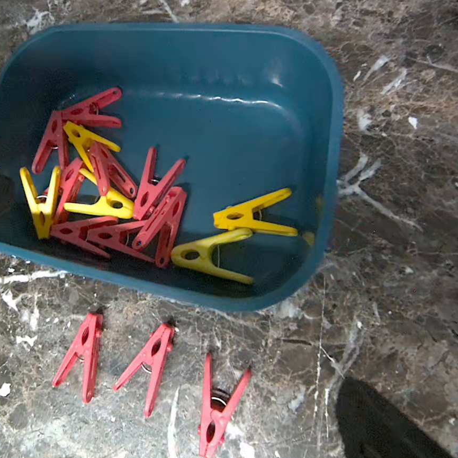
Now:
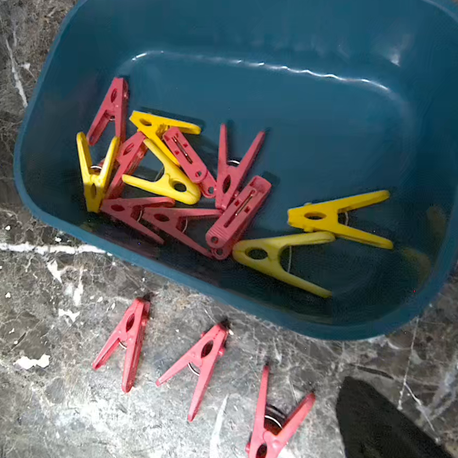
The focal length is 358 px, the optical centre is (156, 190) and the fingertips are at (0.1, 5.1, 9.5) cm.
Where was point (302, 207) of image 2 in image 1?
[224, 210]
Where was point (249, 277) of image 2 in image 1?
[187, 275]
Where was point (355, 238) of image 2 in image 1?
[268, 230]
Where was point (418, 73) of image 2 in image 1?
[299, 94]
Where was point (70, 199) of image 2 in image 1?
[21, 229]
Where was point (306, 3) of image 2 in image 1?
[208, 44]
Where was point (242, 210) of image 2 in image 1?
[173, 218]
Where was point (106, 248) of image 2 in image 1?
[62, 267]
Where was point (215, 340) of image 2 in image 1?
[162, 338]
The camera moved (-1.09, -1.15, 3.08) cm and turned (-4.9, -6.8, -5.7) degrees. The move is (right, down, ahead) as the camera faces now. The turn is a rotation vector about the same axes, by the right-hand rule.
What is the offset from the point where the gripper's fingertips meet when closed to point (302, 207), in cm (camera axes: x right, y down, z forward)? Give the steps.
In image 1: (224, 210)
Lens distortion: small
Without the rotation = (224, 210) rotated by (4.9, 6.8, 5.7) degrees = (268, 189)
Disparity in x = 268 - 302 = -34 px
Pixels from centre = 268 - 156 = 112 px
Depth = (focal length × move right - pixels from centre × move ahead) / disparity = (358 × (-1.09) - 112 × 3.08) / (-34) = (-390.22 - 344.96) / (-34) = -735.18 / (-34) = 21.6 cm
Right of the camera = (x - centre x) × depth / focal length = (302 - 156) × 21.6 / 358 = 8.8 cm
Down from the camera = (y - centre y) × depth / focal length = (207 - 190) × 21.6 / 358 = 1.0 cm
From the fingertips = (right, down, depth) - fingertips = (8.8, 1.0, 21.6) - (0.1, 5.1, 9.5) = (8.7, -4.1, 12.1) cm
Between the fingers? no
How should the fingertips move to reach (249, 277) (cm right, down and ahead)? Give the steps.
In image 1: (187, 275)
Lens distortion: small
Without the rotation = (187, 275) rotated by (4.9, 6.8, 5.7) degrees = (222, 249)
Disparity in y = 249 - 277 = -28 px
Pixels from centre = 249 - 190 = 59 px
Depth = (focal length × move down - pixels from centre × move ahead) / disparity = (358 × (-1.15) - 59 × 3.08) / (-28) = (-411.7 - 181.72) / (-28) = -593.42 / (-28) = 21.2 cm
Right of the camera ≈ 5.5 cm
Down from the camera ≈ 4.8 cm
From the fingertips = (right, down, depth) - fingertips = (5.5, 4.8, 21.2) - (0.1, 5.1, 9.5) = (5.4, -0.3, 11.7) cm
Between the fingers? no
